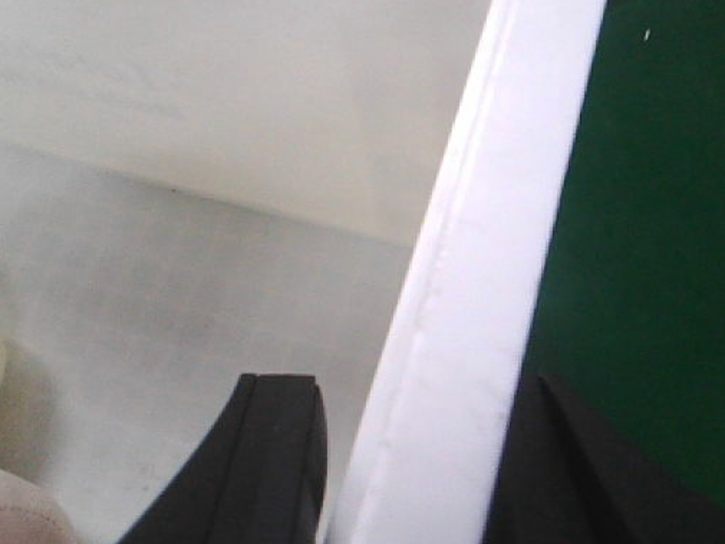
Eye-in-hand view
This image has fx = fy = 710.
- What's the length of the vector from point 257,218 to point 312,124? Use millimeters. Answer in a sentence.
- The distance separating point 257,218 and point 312,124 is roughly 109mm.
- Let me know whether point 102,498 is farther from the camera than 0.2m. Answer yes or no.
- yes
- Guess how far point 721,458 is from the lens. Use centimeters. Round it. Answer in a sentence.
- Point 721,458 lies at roughly 34cm from the camera.
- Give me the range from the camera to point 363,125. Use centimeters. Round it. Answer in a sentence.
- The estimated depth of point 363,125 from the camera is 24cm.
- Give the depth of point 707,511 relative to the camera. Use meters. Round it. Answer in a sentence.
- Point 707,511 has a depth from the camera of 0.07m.
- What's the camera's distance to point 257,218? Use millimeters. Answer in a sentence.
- From the lens, point 257,218 is about 351mm away.
